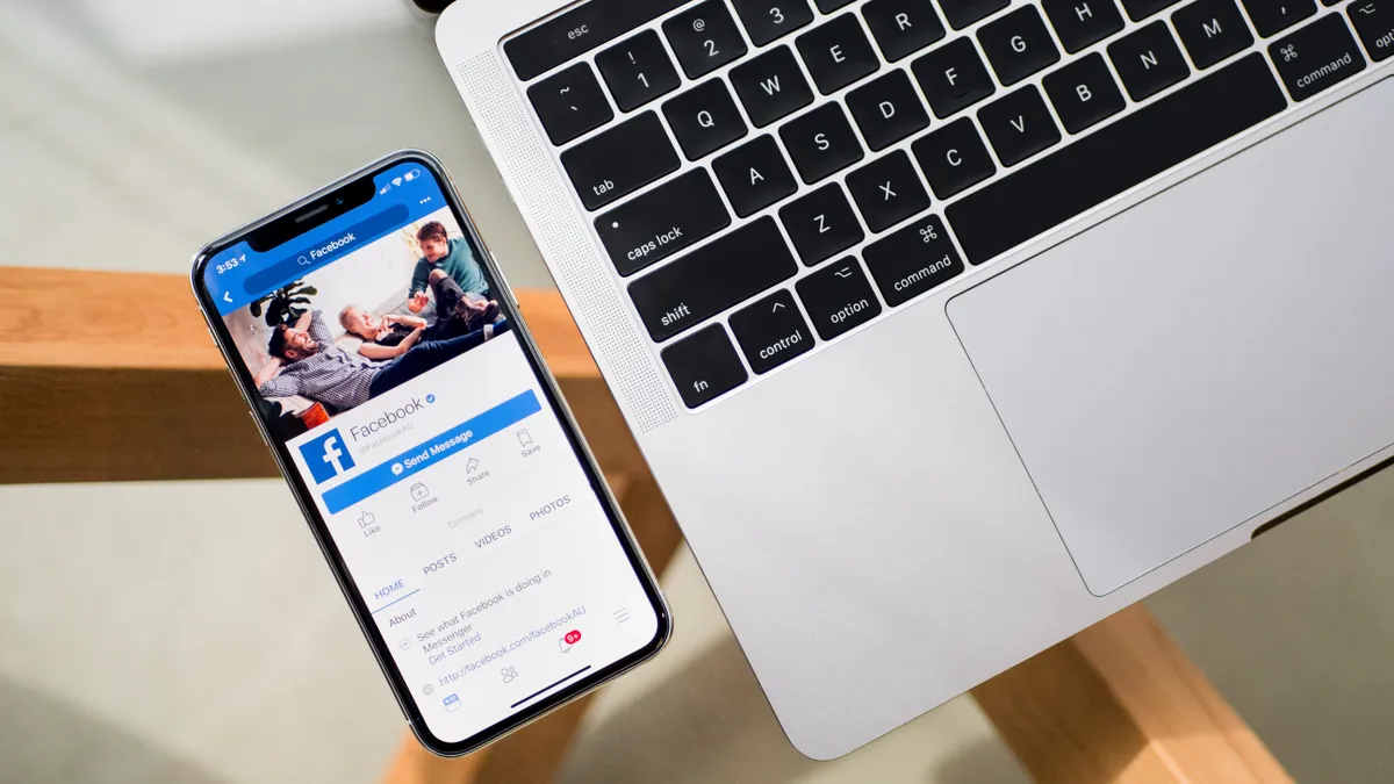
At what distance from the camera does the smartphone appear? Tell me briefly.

Relative to the camera, the smartphone sits at a depth of 272mm.

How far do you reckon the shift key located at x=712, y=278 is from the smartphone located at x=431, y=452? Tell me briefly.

Going straight from the shift key located at x=712, y=278 to the smartphone located at x=431, y=452 covers 90mm.

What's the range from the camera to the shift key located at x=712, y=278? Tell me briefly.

The camera is separated from the shift key located at x=712, y=278 by 247mm.

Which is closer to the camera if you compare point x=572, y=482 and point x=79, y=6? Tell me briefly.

Weighing point x=572, y=482 against point x=79, y=6 for camera distance, the nearer is point x=572, y=482.

